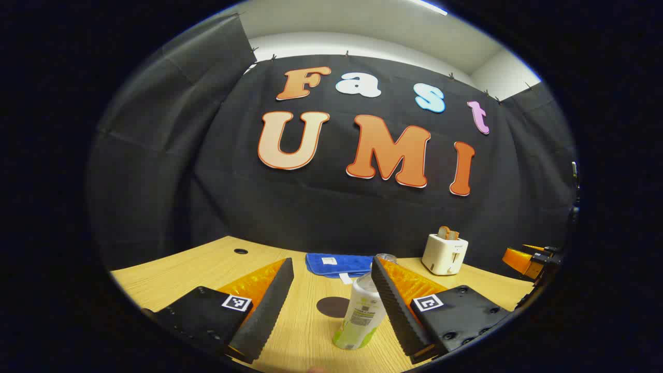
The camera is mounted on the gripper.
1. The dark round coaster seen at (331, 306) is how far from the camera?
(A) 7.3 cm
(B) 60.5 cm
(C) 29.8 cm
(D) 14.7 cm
(C)
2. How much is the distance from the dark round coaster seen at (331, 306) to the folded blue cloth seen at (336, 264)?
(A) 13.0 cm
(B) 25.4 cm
(B)
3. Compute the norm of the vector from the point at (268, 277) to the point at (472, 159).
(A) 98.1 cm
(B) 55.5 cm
(A)
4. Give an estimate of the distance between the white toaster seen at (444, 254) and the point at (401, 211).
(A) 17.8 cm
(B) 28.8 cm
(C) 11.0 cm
(B)
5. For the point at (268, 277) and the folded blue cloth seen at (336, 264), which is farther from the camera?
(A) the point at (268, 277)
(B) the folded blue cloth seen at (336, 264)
(B)
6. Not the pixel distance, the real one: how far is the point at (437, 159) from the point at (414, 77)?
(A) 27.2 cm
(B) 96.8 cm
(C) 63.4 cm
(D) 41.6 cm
(C)
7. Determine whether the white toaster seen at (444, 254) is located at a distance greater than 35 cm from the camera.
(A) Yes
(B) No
(A)
